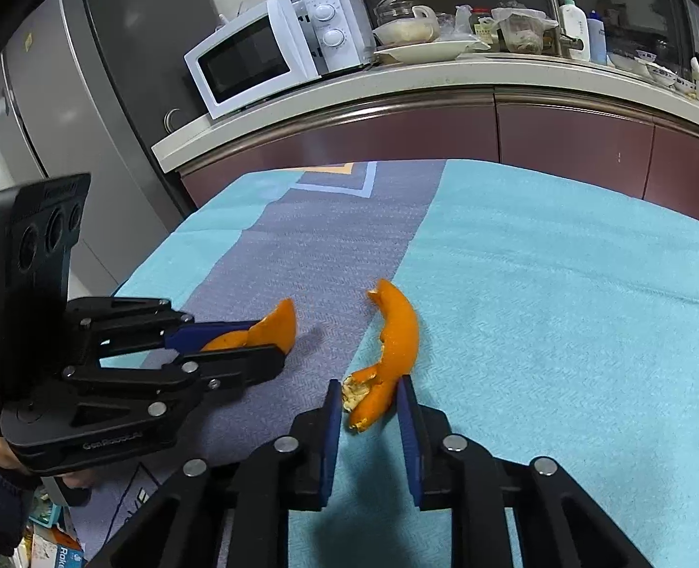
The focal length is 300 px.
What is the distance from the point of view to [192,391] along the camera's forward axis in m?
0.104

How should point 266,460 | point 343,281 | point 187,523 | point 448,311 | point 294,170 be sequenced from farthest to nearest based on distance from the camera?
point 294,170, point 343,281, point 448,311, point 266,460, point 187,523

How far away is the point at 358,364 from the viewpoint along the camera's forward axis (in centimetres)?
14.4

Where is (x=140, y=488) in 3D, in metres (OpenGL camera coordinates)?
(-0.135, -0.121, -0.120)

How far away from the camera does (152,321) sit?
134mm

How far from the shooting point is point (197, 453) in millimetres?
131

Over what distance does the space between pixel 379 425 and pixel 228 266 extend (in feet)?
0.648

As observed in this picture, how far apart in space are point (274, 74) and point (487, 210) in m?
0.655

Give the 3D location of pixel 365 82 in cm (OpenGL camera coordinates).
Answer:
(2.2, 34.3, -42.3)

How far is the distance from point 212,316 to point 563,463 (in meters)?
0.233

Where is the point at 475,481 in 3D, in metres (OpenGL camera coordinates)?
(0.030, -0.047, -0.056)

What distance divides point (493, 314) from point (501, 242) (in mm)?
58

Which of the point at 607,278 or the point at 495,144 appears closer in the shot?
the point at 607,278

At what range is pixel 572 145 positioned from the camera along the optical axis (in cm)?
38.2

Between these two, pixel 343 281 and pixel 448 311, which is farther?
pixel 343 281

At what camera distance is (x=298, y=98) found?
1.526ft

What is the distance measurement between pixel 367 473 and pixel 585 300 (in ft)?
0.460

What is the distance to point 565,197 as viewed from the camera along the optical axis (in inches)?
7.12

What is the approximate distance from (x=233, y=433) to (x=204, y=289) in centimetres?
14.4

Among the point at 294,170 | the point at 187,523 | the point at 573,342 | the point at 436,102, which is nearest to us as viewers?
the point at 187,523

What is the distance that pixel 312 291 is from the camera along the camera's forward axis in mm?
192

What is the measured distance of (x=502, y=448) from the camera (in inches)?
3.67
